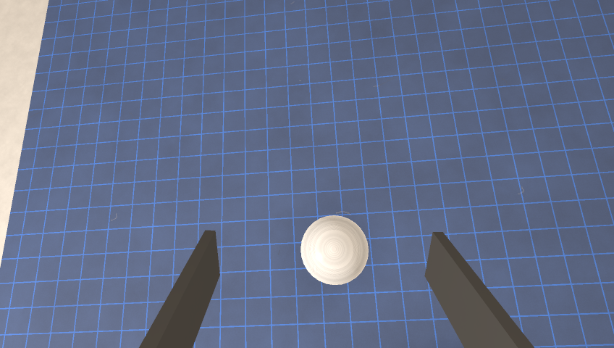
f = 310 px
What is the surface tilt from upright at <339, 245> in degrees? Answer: 80
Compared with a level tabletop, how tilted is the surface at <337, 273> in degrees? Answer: 42
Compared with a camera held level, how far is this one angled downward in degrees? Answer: 75
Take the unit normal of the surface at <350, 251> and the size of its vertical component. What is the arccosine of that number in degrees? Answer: 26
